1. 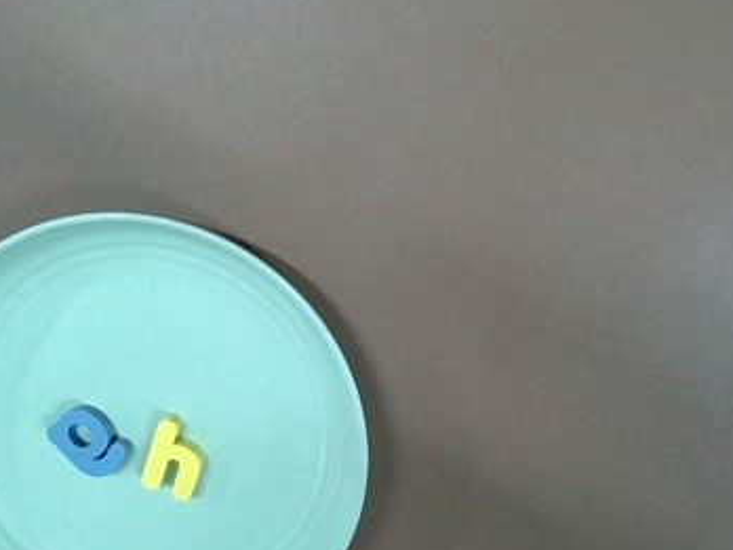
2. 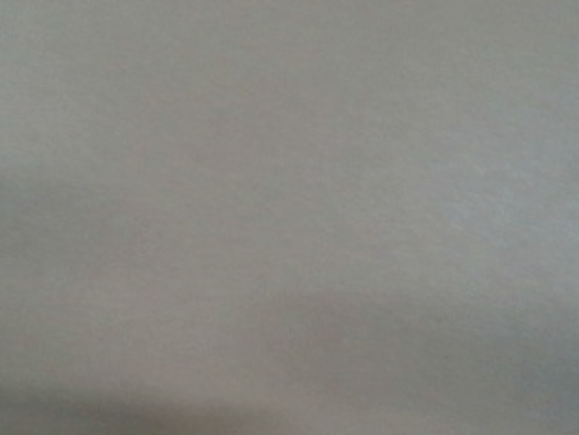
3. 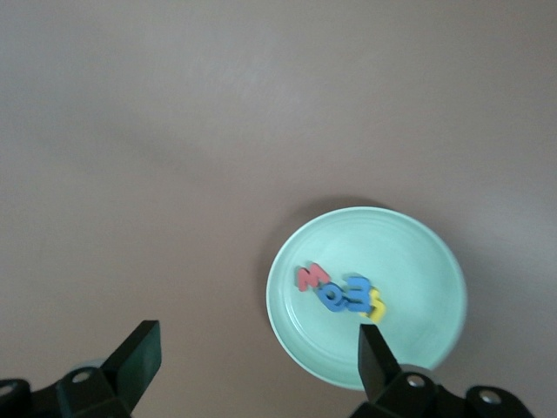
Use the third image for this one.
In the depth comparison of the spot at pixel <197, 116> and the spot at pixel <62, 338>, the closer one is the spot at pixel <197, 116>.
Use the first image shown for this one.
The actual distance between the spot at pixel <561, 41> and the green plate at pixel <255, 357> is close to 180 millimeters.
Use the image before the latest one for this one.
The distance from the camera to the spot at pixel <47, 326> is 215 millimeters.
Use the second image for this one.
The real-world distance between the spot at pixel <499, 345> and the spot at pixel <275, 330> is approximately 70 millimeters.
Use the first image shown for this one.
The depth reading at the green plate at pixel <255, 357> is 349 millimeters.
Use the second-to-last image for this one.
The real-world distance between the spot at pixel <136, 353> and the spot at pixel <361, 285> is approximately 72 millimeters.
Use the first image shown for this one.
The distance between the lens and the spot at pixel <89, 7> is 334 millimeters.
